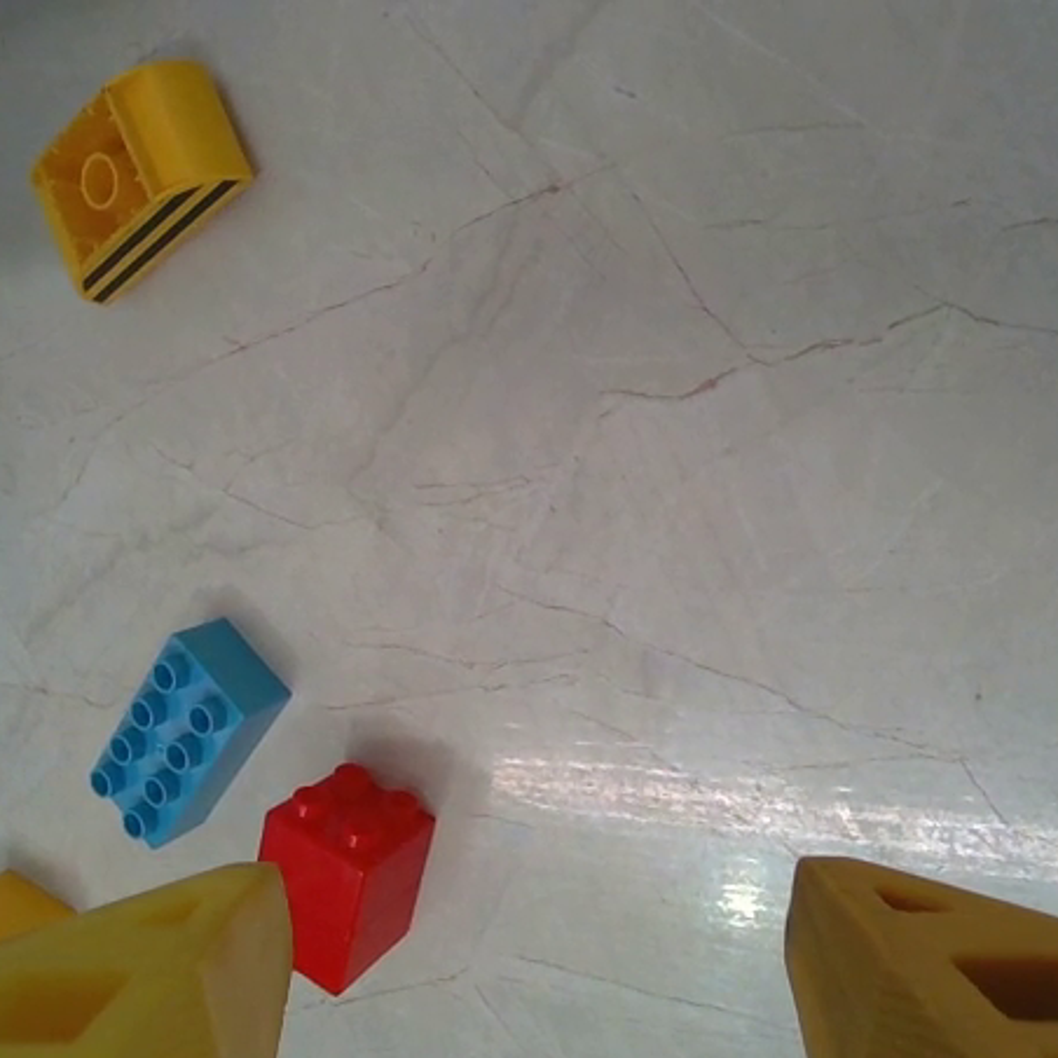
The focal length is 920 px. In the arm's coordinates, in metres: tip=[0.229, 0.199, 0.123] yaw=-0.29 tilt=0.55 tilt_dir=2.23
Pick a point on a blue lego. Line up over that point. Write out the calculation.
Blue lego: pixel (183, 726)
Going straight down, the gripper lands at: (775, 659)
Error right in the picture ≈ -0.156 m
Error up in the picture ≈ -0.032 m
Picture right, in the arm's axes = (cos(yaw), sin(yaw)) = (cos(-0.29), sin(-0.29)) = (0.958, -0.286)
Picture up, in the arm's axes = (-sin(yaw), cos(yaw)) = (0.286, 0.958)
Move = error right × picture right + error up × picture up = -0.156 × (0.958, -0.286) + (-0.032) × (0.286, 0.958) = (-0.159, 0.014) m
New position = tip + move = (0.229, 0.199) + (-0.159, 0.014) = (0.070, 0.213) m
Distance to move = √((-0.159)² + 0.014²) = 0.160 m
Already lined up (within 0.02 m)? 0.160 ≥ 0.02, so no
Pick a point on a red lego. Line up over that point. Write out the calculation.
Red lego: pixel (347, 871)
Going straight down, the gripper lands at: (775, 659)
Error right in the picture ≈ -0.092 m
Error up in the picture ≈ -0.055 m
Picture right, in the arm's axes = (cos(yaw), sin(yaw)) = (cos(-0.29), sin(-0.29)) = (0.958, -0.286)
Picture up, in the arm's axes = (-sin(yaw), cos(yaw)) = (0.286, 0.958)
Move = error right × picture right + error up × picture up = -0.092 × (0.958, -0.286) + (-0.055) × (0.286, 0.958) = (-0.104, -0.026) m
New position = tip + move = (0.229, 0.199) + (-0.104, -0.026) = (0.125, 0.173) m
Distance to move = √((-0.104)² + (-0.026)²) = 0.107 m
Already lined up (within 0.02 m)? 0.107 ≥ 0.02, so no
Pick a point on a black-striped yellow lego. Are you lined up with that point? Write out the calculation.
Black-striped yellow lego: pixel (141, 176)
Going straight down, the gripper lands at: (775, 659)
Error right in the picture ≈ -0.146 m
Error up in the picture ≈ 0.110 m
Picture right, in the arm's axes = (cos(yaw), sin(yaw)) = (cos(-0.29), sin(-0.29)) = (0.958, -0.286)
Picture up, in the arm's axes = (-sin(yaw), cos(yaw)) = (0.286, 0.958)
Move = error right × picture right + error up × picture up = -0.146 × (0.958, -0.286) + 0.110 × (0.286, 0.958) = (-0.108, 0.147) m
New position = tip + move = (0.229, 0.199) + (-0.108, 0.147) = (0.121, 0.346) m
Distance to move = √((-0.108)² + 0.147²) = 0.182 m
Lined up (within 0.02 m)? 0.182 ≥ 0.02, so no
